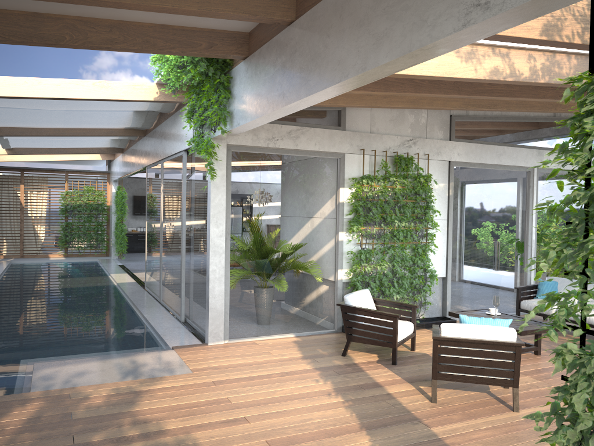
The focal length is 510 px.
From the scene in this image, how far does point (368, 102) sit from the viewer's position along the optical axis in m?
7.13

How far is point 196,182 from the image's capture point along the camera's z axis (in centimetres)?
778

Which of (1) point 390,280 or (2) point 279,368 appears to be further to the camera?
(1) point 390,280

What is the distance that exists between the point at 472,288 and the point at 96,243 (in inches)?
559

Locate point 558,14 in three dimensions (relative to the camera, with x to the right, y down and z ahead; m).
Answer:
(2.19, -1.74, 4.31)

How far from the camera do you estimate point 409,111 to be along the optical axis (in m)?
8.08

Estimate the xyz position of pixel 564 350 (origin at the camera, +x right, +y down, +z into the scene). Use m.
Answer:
(1.08, 0.51, 2.08)

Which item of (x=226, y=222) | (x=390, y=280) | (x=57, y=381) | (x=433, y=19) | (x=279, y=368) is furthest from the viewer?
(x=390, y=280)

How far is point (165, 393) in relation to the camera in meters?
4.98

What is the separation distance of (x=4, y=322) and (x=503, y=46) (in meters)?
8.28

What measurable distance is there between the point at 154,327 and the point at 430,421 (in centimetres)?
474

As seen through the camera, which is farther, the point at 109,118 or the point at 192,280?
the point at 109,118

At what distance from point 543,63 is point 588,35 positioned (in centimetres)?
170

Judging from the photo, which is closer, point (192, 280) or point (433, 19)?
point (433, 19)

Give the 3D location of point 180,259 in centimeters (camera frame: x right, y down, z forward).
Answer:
(-190, 60, 836)

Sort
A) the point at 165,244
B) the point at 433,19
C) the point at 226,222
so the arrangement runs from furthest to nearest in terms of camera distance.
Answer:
the point at 165,244, the point at 226,222, the point at 433,19

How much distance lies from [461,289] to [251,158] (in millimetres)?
4276

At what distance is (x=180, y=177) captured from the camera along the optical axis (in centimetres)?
837

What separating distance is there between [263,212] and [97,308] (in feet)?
14.4

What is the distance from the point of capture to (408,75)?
17.4 feet

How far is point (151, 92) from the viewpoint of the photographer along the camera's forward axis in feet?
25.0

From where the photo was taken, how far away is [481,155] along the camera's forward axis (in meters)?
8.70

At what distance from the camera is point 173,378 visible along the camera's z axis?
213 inches
